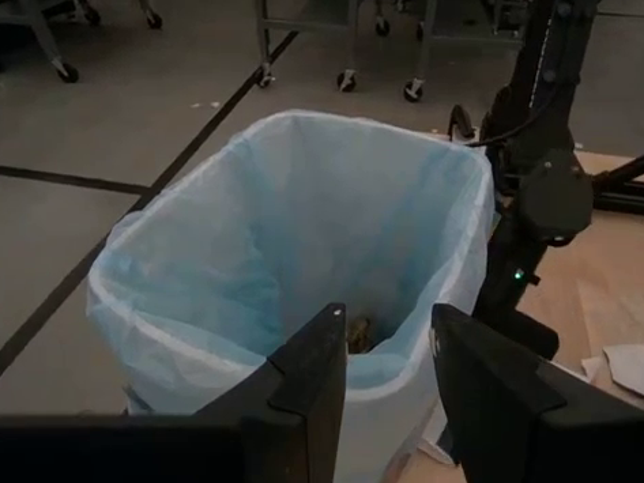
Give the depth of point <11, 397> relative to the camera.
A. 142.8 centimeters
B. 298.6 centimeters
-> A
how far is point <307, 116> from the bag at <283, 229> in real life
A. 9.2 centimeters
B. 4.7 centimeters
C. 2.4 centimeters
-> A
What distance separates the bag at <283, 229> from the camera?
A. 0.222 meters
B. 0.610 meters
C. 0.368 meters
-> C
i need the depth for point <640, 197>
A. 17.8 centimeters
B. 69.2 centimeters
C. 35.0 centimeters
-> B
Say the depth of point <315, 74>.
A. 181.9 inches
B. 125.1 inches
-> B
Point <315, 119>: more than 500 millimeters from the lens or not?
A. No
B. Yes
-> A
